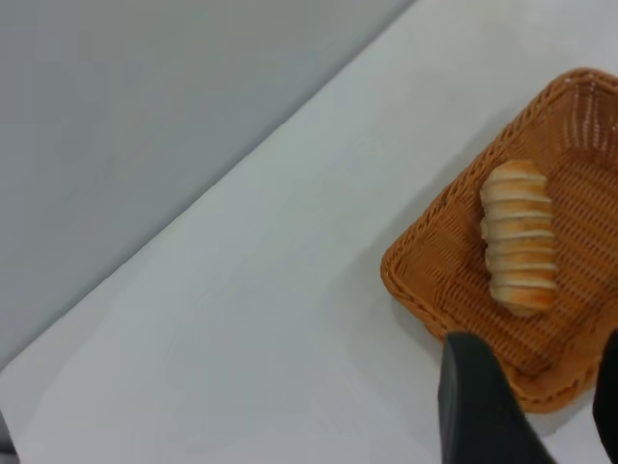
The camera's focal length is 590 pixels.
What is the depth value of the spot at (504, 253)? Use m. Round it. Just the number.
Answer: 0.55
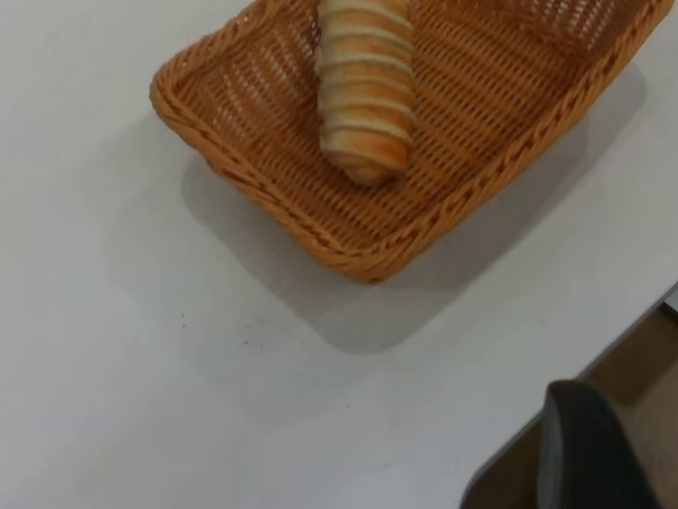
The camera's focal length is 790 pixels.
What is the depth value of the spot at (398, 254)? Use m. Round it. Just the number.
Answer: 0.40
